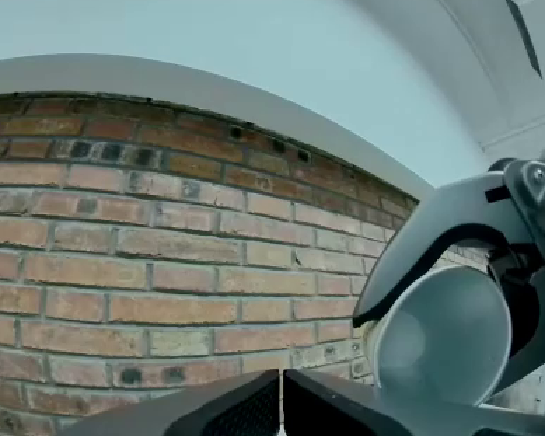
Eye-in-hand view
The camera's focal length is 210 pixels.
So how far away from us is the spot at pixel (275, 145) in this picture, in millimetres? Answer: 562mm
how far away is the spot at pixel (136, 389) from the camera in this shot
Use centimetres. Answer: 25.5cm
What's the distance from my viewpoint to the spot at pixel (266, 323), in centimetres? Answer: 39.9cm
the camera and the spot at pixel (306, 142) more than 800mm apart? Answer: No
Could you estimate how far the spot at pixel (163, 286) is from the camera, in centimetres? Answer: 34.0cm
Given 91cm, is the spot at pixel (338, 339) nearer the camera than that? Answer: Yes
